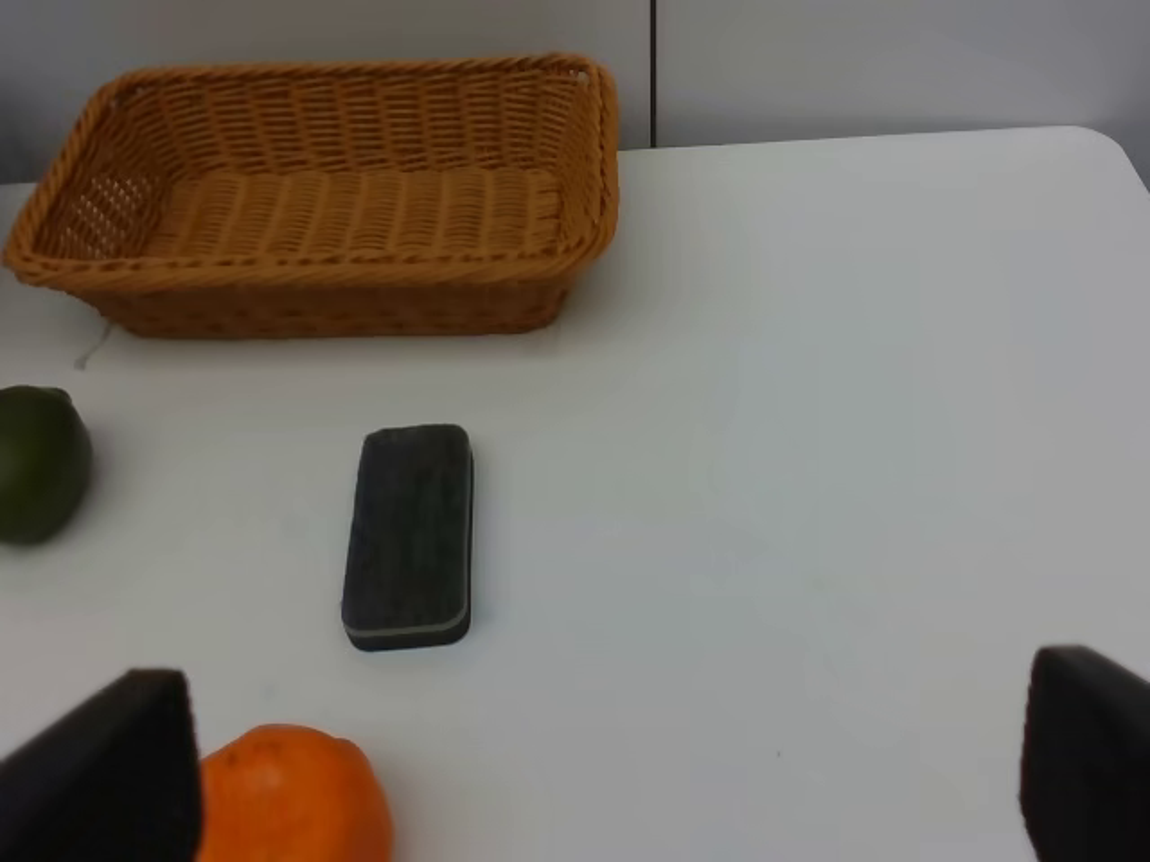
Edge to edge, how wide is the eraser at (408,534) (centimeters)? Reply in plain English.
I'd put it at 5.0cm.

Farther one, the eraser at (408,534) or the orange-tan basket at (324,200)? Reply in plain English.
The orange-tan basket, it's more distant.

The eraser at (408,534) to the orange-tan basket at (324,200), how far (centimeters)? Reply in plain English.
27.4cm

